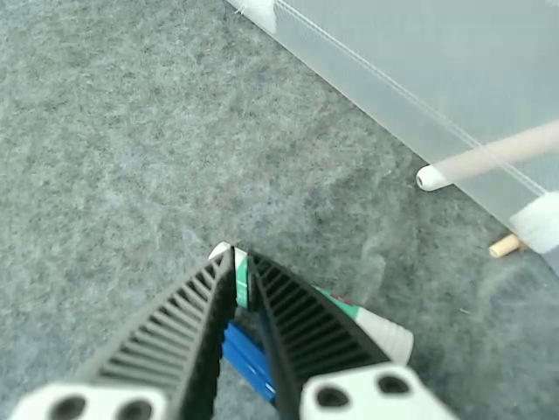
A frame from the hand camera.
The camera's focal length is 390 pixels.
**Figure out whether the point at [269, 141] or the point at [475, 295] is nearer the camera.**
The point at [475, 295].

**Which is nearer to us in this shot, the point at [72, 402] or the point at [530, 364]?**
The point at [72, 402].

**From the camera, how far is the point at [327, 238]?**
185 millimeters.

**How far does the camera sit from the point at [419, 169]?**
193 millimeters.

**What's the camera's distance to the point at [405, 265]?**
176 millimeters.

